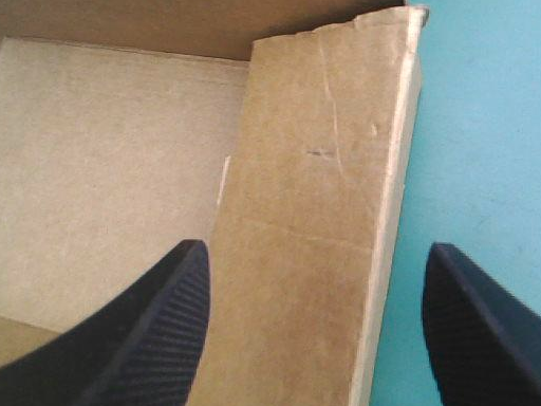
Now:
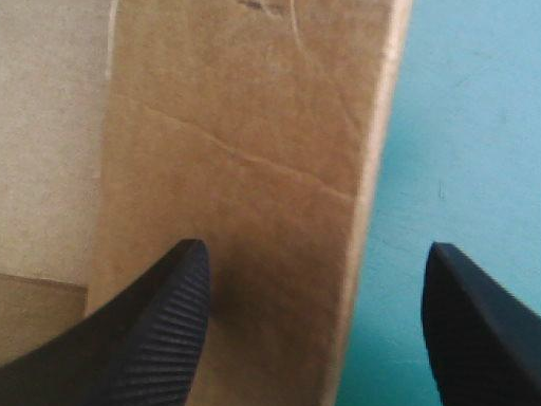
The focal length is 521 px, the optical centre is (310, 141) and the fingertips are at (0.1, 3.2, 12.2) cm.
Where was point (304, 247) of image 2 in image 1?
[343, 284]
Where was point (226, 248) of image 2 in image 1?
[295, 296]
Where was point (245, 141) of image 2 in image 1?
[308, 229]
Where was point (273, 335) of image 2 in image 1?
[323, 343]
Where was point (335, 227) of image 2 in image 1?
[362, 268]
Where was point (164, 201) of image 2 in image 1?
[252, 276]
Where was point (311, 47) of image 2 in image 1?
[347, 172]
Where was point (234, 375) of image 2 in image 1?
[297, 377]
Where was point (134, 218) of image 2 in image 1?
[229, 292]
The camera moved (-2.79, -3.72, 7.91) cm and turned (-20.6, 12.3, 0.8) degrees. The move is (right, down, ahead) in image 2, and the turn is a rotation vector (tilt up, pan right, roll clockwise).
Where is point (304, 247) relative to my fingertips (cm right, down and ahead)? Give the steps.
Same point in image 1: (343, 284)
Lens distortion: small
Without the rotation = (343, 284) rotated by (20.6, -12.3, -0.8) degrees = (231, 93)
Parallax in y = 93 - 247 = -154 px
Pixels from centre = 93 - 141 = -48 px
Depth = (focal length * move down - pixels from centre * move ahead) / parallax = (521 * (-3.72) - (-48) * 7.91) / (-154) = (-1938.12 - (-379.68)) / (-154) = -1558.44 / (-154) = 10.1 cm
Right of the camera = (x - centre x) * depth / focal length = (304 - 310) * 10.1 / 521 = -0.1 cm
Down from the camera = (y - centre y) * depth / focal length = (247 - 141) * 10.1 / 521 = 2.1 cm
Offset = (right, down, depth) - fingertips = (-0.1, 2.1, 10.1) - (0.1, 3.2, 12.2) = (-0.2, -1.1, -2.1) cm
Would the fingertips close on that exact spot? no
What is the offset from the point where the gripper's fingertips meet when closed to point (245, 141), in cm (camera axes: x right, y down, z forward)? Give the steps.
Same point in image 1: (308, 229)
Lens distortion: small
Without the rotation = (308, 229) rotated by (20.6, -12.3, -0.8) degrees = (193, 40)
Parallax in y = 40 - 141 = -101 px
Pixels from centre = 40 - 141 = -101 px
Depth = (focal length * move down - pixels from centre * move ahead) / parallax = (521 * (-3.72) - (-101) * 7.91) / (-101) = (-1938.12 - (-798.91)) / (-101) = -1139.21 / (-101) = 11.3 cm
Right of the camera = (x - centre x) * depth / focal length = (245 - 310) * 11.3 / 521 = -1.4 cm
Down from the camera = (y - centre y) * depth / focal length = (141 - 141) * 11.3 / 521 = 0.0 cm
Offset = (right, down, depth) - fingertips = (-1.4, 0.0, 11.3) - (0.1, 3.2, 12.2) = (-1.5, -3.2, -0.9) cm
Would the fingertips close on that exact spot? no
